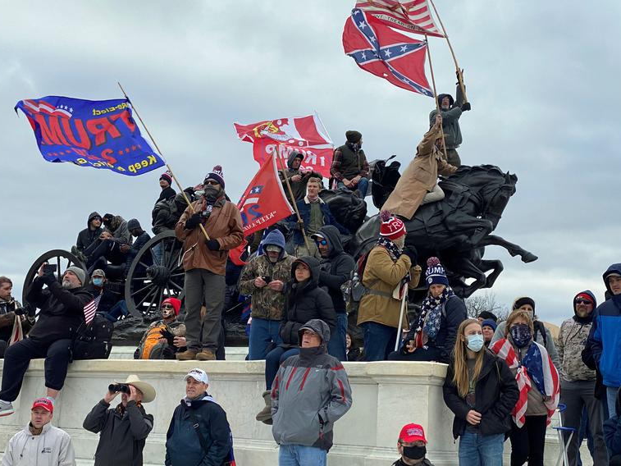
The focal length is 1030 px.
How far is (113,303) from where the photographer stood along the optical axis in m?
17.1

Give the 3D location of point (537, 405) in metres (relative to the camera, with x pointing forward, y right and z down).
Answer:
(8.93, 1.97, 1.50)

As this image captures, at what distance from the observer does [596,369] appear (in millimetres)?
9332

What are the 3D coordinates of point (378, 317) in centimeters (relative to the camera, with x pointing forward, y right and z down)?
(1011, 67, 84)

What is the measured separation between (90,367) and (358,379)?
3386 millimetres

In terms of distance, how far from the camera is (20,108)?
558 inches

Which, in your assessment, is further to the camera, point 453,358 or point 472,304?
point 472,304

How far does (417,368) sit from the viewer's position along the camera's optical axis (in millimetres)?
8951

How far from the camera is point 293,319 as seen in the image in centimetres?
956

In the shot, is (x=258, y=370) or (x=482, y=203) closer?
(x=258, y=370)

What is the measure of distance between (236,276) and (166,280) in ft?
4.20

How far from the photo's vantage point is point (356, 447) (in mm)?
9389

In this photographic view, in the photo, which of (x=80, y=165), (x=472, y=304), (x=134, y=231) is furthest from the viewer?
(x=472, y=304)

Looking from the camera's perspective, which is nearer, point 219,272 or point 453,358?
point 453,358

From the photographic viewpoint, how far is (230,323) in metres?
15.1

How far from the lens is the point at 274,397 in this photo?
834 centimetres

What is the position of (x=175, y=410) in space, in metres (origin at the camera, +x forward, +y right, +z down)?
(8.13, -1.07, 1.41)

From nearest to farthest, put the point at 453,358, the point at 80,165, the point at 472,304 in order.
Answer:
the point at 453,358 → the point at 80,165 → the point at 472,304

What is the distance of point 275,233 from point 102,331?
8.21 ft

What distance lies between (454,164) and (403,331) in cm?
559

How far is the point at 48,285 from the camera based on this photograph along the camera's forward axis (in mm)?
10902

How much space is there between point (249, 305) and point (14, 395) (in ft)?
12.9

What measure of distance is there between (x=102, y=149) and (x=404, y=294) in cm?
524
